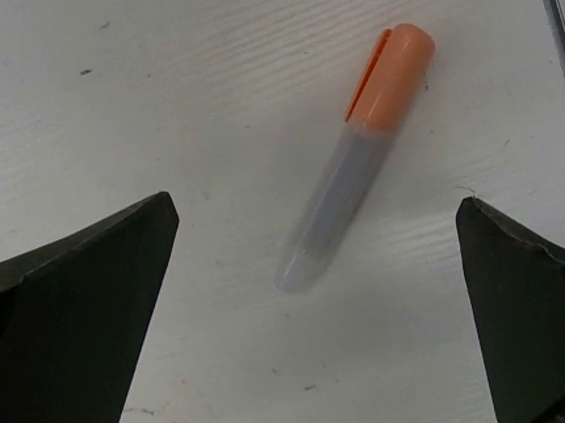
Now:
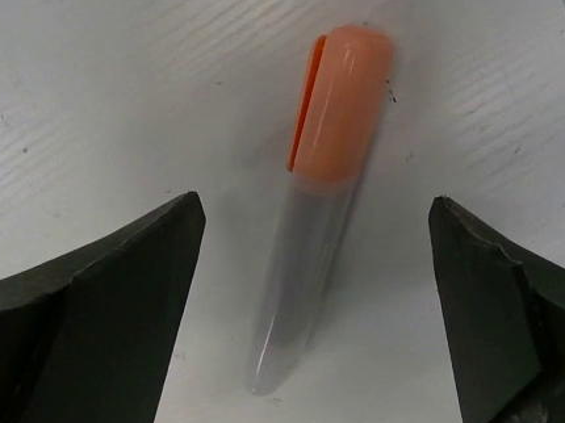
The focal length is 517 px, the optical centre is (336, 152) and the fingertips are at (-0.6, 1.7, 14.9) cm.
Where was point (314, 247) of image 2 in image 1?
[353, 180]
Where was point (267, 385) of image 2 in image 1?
[292, 287]
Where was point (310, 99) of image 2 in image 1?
[372, 72]
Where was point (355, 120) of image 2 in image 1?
[402, 89]
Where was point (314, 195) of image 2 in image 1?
[362, 140]
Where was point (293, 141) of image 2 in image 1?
[354, 97]
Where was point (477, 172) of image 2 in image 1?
[477, 153]
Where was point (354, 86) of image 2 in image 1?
[406, 66]
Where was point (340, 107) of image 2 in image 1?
[394, 78]
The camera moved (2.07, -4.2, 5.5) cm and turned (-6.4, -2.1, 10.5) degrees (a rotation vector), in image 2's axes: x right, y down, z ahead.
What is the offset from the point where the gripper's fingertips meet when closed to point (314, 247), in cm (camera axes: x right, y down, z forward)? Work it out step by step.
Match in image 1: (353, 180)
Lens distortion: small
Corrected for the turn = (353, 180) rotated by (6.4, 2.1, -10.5) degrees = (371, 117)
Parallax in y = 117 − 247 = -130 px
Pixels from centre = 117 − 152 = -35 px
Depth = (focal length × move down − pixels from centre × move ahead) / parallax = (517 × (-4.2) − (-35) × 5.5) / (-130) = (-2171.4 − (-192.5)) / (-130) = -1978.9 / (-130) = 15.2 cm
Right of the camera = (x − centre x) × depth / focal length = (314 − 336) × 15.2 / 517 = -0.6 cm
Down from the camera = (y − centre y) × depth / focal length = (247 − 152) × 15.2 / 517 = 2.8 cm
Offset = (right, down, depth) − fingertips = (-0.6, 2.8, 15.2) − (-0.6, 1.7, 14.9) = (0.0, 1.1, 0.3) cm
Between the fingers? yes
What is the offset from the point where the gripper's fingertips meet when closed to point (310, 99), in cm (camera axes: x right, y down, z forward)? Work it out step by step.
Match in image 1: (372, 72)
Lens distortion: small
Corrected for the turn = (372, 72) rotated by (6.4, 2.1, -10.5) degrees = (371, 4)
Parallax in y = 4 − 99 = -95 px
Pixels from centre = 4 − 152 = -148 px
Depth = (focal length × move down − pixels from centre × move ahead) / parallax = (517 × (-4.2) − (-148) × 5.5) / (-95) = (-2171.4 − (-814)) / (-95) = -1357.4 / (-95) = 14.3 cm
Right of the camera = (x − centre x) × depth / focal length = (310 − 336) × 14.3 / 517 = -0.7 cm
Down from the camera = (y − centre y) × depth / focal length = (99 − 152) × 14.3 / 517 = -1.5 cm
Offset = (right, down, depth) − fingertips = (-0.7, -1.5, 14.3) − (-0.6, 1.7, 14.9) = (-0.1, -3.2, -0.6) cm
Between the fingers? no
